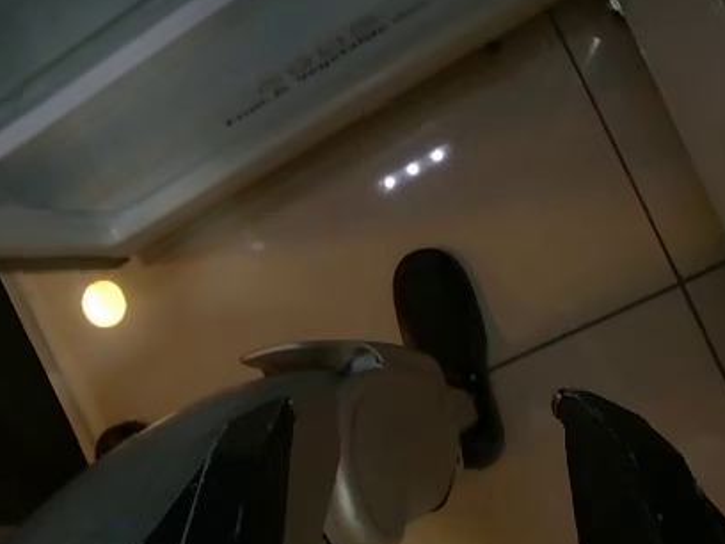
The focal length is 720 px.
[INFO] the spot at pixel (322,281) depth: 0.647 metres
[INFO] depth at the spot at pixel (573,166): 0.607 metres
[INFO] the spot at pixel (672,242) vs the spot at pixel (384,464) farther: The spot at pixel (672,242)
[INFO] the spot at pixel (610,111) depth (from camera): 0.601 metres
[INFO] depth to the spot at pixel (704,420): 0.600 metres
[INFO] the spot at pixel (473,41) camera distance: 0.581 metres
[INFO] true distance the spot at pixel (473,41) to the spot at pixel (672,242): 0.236 metres
